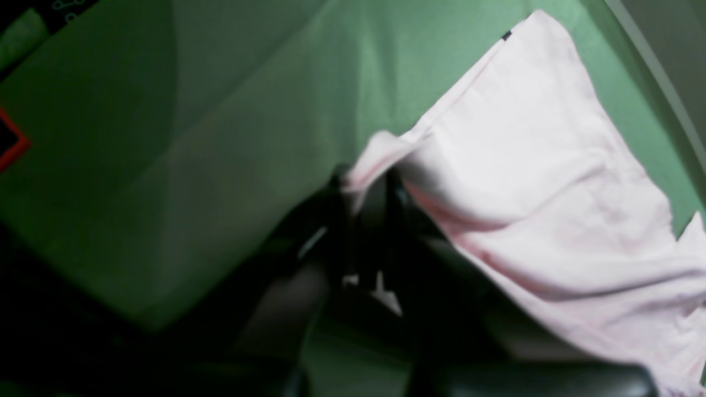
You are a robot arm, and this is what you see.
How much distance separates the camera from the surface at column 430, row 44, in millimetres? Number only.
328

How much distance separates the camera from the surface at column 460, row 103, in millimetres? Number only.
321

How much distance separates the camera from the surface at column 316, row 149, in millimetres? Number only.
256

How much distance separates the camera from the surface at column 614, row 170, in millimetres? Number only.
392

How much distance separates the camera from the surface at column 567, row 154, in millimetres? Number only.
364

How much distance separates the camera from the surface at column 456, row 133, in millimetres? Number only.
311

